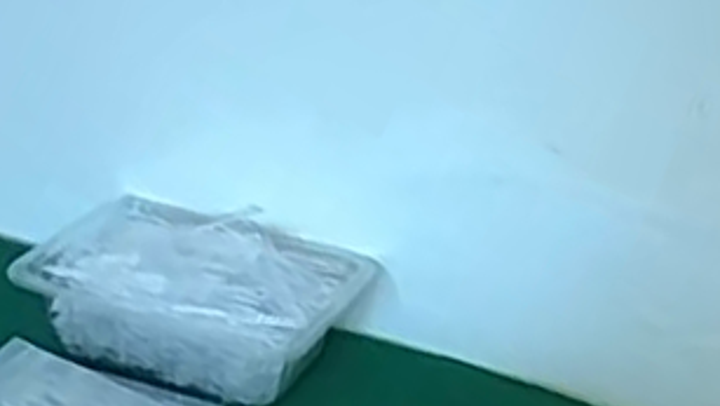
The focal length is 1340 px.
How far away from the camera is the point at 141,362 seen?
2.374ft

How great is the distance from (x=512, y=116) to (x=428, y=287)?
0.14 m

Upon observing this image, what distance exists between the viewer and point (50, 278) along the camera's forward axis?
2.399ft

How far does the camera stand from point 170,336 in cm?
70.1

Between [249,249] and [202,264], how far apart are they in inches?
1.33

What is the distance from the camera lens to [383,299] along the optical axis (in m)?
0.77

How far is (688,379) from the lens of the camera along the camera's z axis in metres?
0.78

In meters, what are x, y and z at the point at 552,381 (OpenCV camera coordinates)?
(0.110, 0.102, 0.780)

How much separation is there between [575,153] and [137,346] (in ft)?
1.02

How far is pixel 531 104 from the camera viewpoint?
0.88 meters

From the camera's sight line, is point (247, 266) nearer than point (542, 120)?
Yes

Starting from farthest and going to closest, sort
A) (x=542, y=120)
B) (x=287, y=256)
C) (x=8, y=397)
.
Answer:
(x=542, y=120)
(x=287, y=256)
(x=8, y=397)

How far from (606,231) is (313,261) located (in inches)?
7.56

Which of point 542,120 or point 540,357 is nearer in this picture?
point 540,357

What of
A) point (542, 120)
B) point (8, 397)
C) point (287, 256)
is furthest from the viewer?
point (542, 120)

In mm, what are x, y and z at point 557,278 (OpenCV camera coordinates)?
(119, 45, 825)

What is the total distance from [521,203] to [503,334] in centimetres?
9.7

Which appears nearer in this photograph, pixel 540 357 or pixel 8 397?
pixel 8 397

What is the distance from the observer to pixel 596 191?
0.85m

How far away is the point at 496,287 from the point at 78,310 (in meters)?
0.25

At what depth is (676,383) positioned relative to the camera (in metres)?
0.78

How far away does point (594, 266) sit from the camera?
82.8 cm

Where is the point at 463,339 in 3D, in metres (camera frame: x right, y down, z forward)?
(0.060, 0.079, 0.786)
